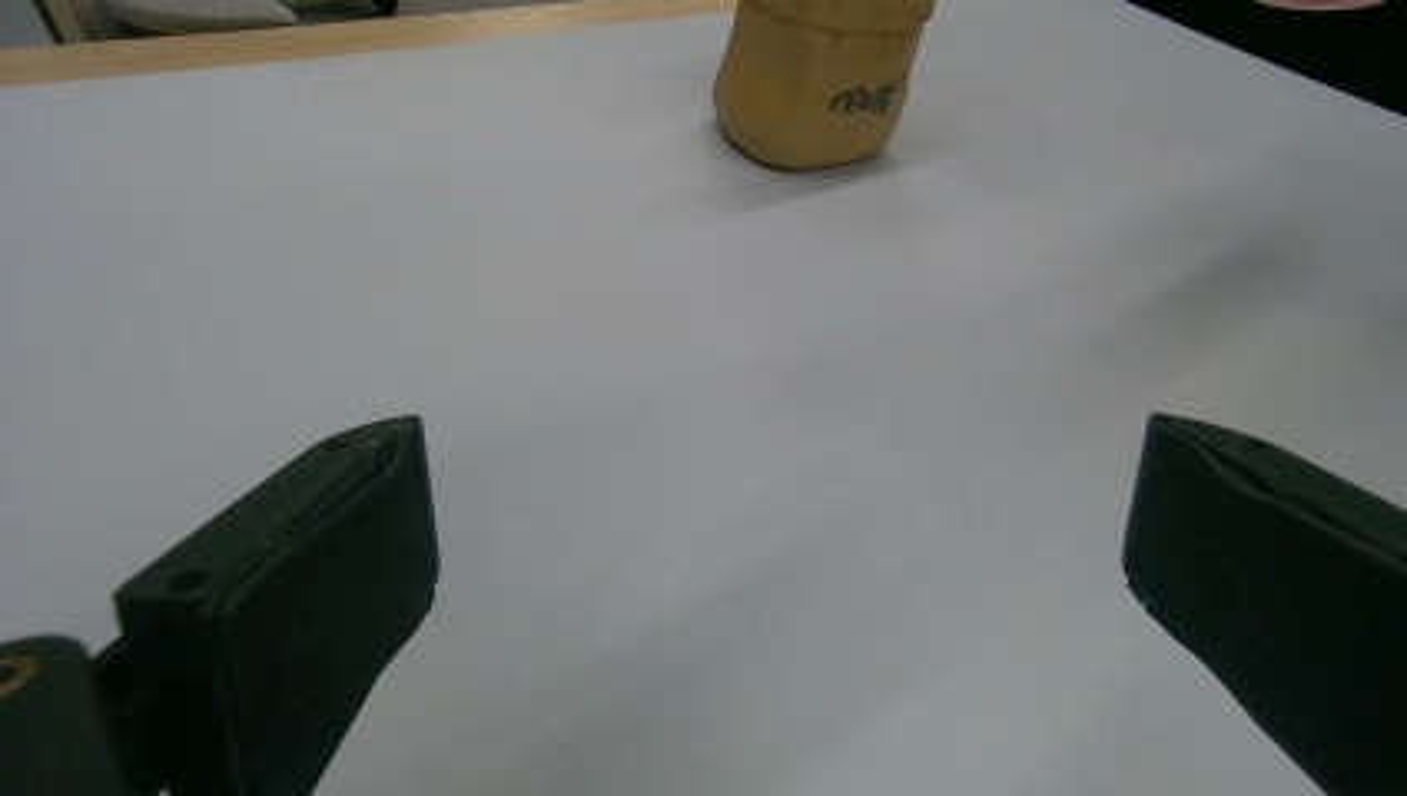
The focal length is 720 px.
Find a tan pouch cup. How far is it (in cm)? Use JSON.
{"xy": [817, 58], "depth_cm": 27.9}
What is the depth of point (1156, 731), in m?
0.159
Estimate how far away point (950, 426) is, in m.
0.219
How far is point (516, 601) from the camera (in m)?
0.163
